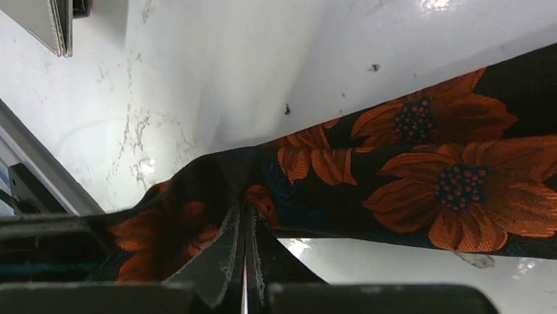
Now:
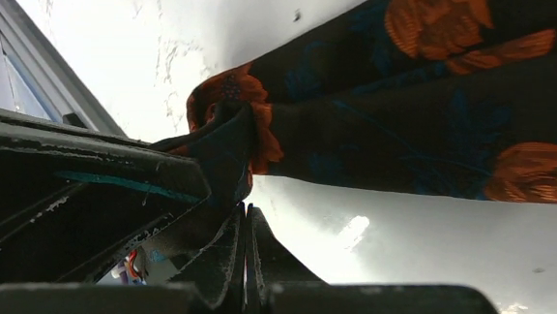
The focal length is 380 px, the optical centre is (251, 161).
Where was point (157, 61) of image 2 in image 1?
[126, 126]
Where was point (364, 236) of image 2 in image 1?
hidden
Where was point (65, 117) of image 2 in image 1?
[10, 168]
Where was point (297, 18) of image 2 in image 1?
[287, 112]
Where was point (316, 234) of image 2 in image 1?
hidden
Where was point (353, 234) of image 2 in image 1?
hidden
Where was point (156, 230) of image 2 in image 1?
moved
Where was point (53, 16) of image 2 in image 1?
out of view
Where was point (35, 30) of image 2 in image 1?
out of view
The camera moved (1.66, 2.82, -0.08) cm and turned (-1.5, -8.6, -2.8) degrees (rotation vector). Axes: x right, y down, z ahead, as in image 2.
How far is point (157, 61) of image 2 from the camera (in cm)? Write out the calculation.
Match in image 1: (126, 126)
Lens distortion: small
With the camera's turn undone = (126, 126) rotated by (1.5, 8.6, 2.8) degrees = (188, 113)
Parallax in y = 113 − 61 = 52 px
Pixels from centre = 113 − 161 = -48 px
Depth = (focal length × move down − pixels from centre × move ahead) ÷ parallax = (380 × 2.82 − (-48) × (-0.08)) ÷ 52 = (1071.6 − 3.84) ÷ 52 = 1067.76 ÷ 52 = 20.5 cm
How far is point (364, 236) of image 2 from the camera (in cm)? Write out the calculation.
Match in image 1: hidden, so can't triangulate
Depth ≈ 13.5 cm
